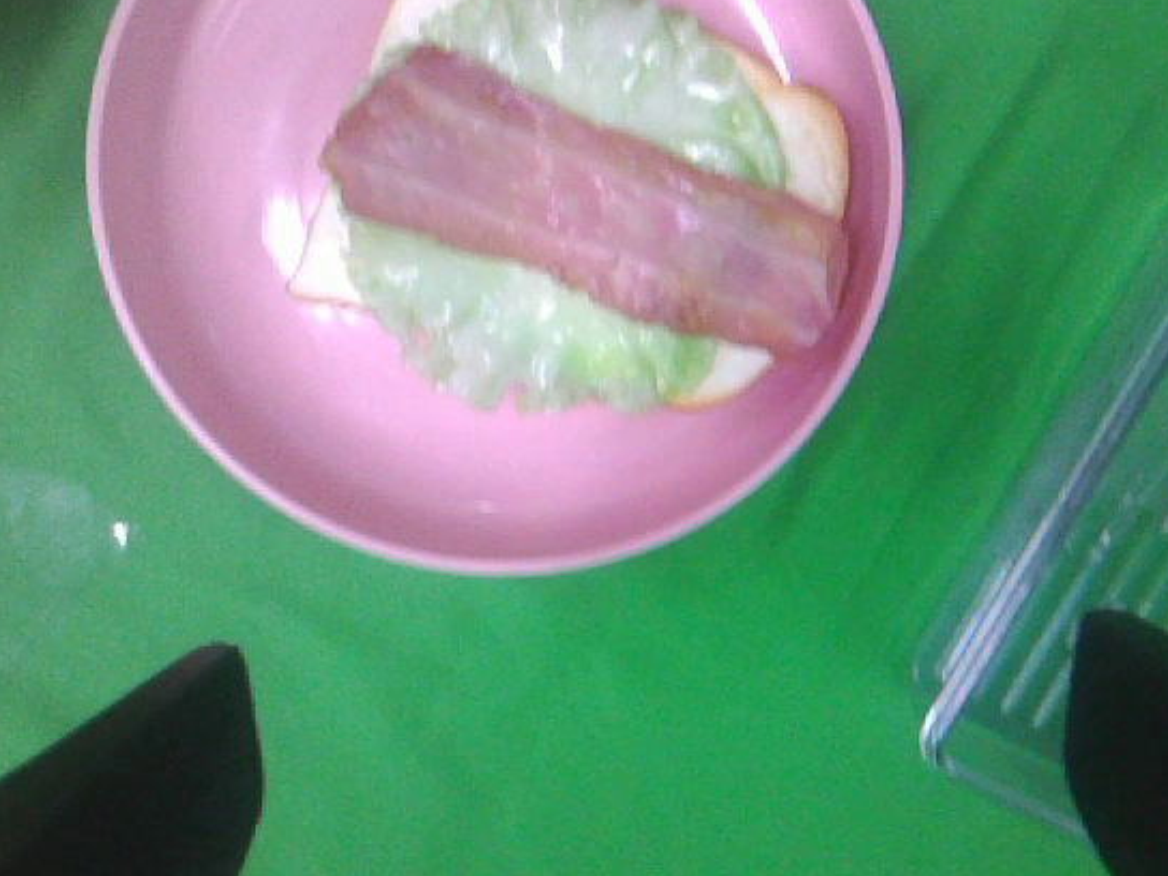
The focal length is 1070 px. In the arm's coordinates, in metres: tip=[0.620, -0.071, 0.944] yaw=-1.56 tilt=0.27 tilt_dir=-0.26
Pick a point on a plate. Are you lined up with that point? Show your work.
Plate: pixel (232, 61)
Where the gripper would land: (583, 469)
Gap right in the picture ≈ -0.093 m
Gap up in the picture ≈ 0.108 m
Picture right, in the arm's axes = (cos(yaw), sin(yaw)) = (cos(-1.56), sin(-1.56)) = (0.011, -1.000)
Picture up, in the arm's axes = (-sin(yaw), cos(yaw)) = (1.000, 0.011)
Move = gap right × picture right + gap up × picture up = -0.093 × (0.011, -1.000) + 0.108 × (1.000, 0.011) = (0.107, 0.094) m
Goal = tip + move = (0.620, -0.071) + (0.107, 0.094) = (0.727, 0.023) m
Distance to move = √(0.107² + 0.094²) = 0.142 m
Lined up (within 0.02 m)? 0.142 ≥ 0.02, so no
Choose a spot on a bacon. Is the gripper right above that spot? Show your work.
Bacon: pixel (454, 153)
Where the gripper would land: (583, 469)
Gap right in the picture ≈ -0.034 m
Gap up in the picture ≈ 0.083 m
Picture right, in the arm's axes = (cos(yaw), sin(yaw)) = (cos(-1.56), sin(-1.56)) = (0.011, -1.000)
Picture up, in the arm's axes = (-sin(yaw), cos(yaw)) = (1.000, 0.011)
Move = gap right × picture right + gap up × picture up = -0.034 × (0.011, -1.000) + 0.083 × (1.000, 0.011) = (0.083, 0.035) m
Goal = tip + move = (0.620, -0.071) + (0.083, 0.035) = (0.703, -0.036) m
Distance to move = √(0.083² + 0.035²) = 0.090 m
Lined up (within 0.02 m)? 0.090 ≥ 0.02, so no
